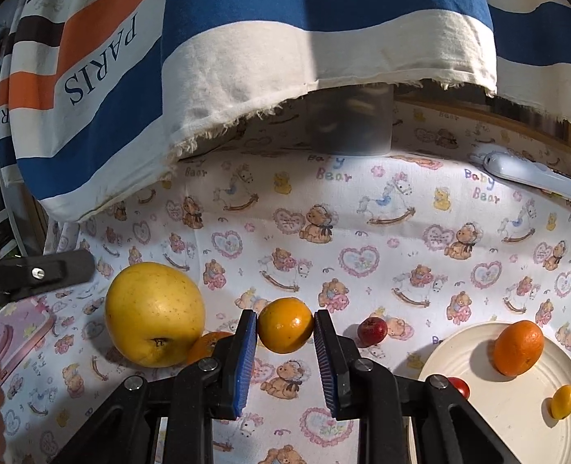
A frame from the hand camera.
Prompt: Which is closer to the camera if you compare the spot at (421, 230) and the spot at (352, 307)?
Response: the spot at (421, 230)

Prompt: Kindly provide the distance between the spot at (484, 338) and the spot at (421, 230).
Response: 116 millimetres

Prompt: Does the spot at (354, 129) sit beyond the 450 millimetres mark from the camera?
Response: nope

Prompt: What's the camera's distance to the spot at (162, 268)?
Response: 173 millimetres

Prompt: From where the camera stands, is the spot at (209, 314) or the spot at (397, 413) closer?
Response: the spot at (397, 413)

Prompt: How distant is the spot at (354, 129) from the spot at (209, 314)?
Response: 221 millimetres

